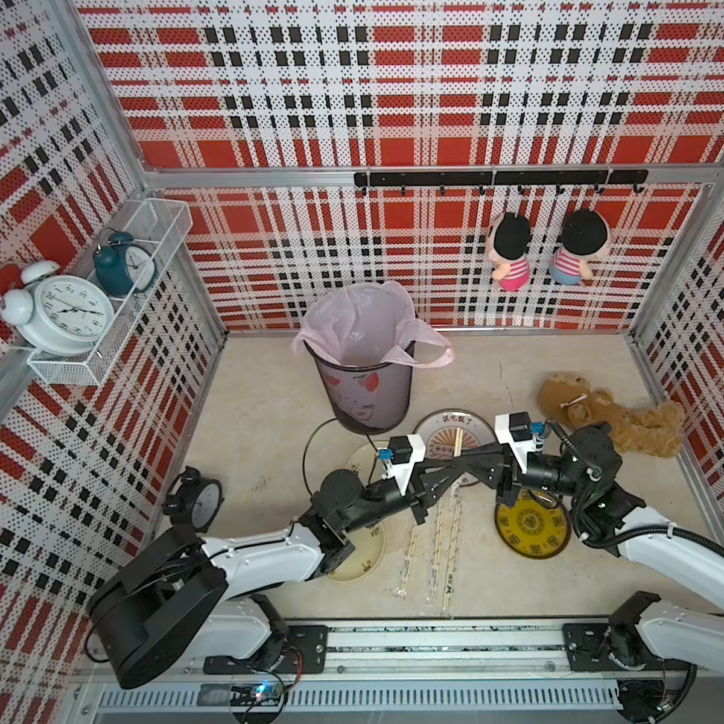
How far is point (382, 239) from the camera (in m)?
1.07
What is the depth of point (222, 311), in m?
1.22
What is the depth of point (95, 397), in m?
0.79
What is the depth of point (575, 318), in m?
1.26
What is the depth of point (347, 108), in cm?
82.9
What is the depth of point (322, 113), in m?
0.84
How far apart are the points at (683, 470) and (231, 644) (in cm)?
94.6
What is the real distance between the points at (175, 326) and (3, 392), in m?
0.51
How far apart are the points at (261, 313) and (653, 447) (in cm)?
102.3
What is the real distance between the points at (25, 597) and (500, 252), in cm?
101.5
